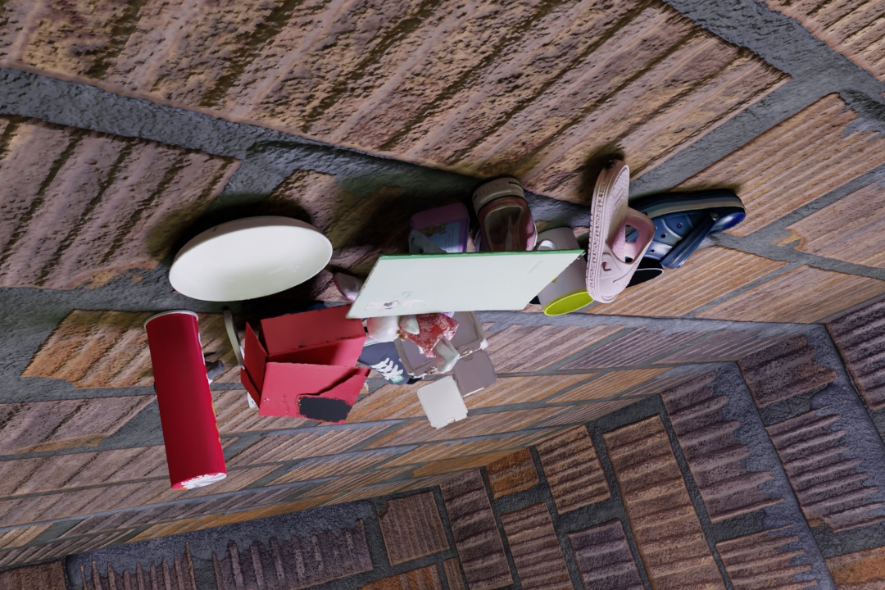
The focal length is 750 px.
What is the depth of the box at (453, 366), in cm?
120.5
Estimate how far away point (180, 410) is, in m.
0.932
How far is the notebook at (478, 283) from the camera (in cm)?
92.3
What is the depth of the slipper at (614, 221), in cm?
98.2
